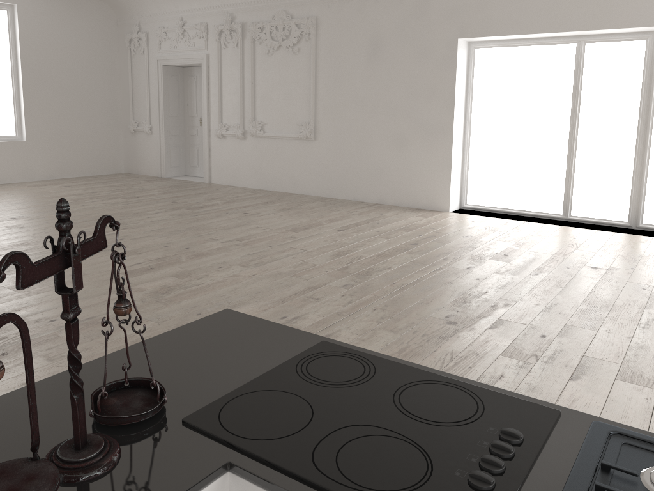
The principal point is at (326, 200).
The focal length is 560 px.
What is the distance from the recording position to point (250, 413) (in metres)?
1.18

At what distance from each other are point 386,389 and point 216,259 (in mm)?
4665

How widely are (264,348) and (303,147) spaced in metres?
8.76

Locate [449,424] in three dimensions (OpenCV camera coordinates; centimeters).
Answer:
(25, 46, 115)

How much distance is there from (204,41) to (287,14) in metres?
2.11

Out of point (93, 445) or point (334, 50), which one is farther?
point (334, 50)

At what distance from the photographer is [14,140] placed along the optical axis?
445 inches

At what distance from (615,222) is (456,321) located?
4759 millimetres

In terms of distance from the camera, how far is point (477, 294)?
15.7ft

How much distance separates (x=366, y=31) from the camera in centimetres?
915

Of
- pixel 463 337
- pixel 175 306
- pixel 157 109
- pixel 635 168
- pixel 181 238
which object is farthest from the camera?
pixel 157 109

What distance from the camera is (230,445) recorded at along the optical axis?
108 cm

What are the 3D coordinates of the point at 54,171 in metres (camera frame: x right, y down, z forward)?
(-5.73, -0.62, 11.89)

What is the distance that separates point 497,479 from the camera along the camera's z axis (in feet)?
3.22

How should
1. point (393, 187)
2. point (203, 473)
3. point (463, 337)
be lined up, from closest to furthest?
1. point (203, 473)
2. point (463, 337)
3. point (393, 187)

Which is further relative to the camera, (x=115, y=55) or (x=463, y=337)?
(x=115, y=55)

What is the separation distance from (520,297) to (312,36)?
6431mm

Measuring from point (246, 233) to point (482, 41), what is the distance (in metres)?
4.63

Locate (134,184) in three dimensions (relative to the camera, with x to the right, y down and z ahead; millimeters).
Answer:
(-3847, -316, 11280)

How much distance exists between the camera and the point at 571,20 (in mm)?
7406

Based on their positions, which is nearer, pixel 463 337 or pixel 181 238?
pixel 463 337

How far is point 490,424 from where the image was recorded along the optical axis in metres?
1.15

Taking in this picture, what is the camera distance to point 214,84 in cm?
1125
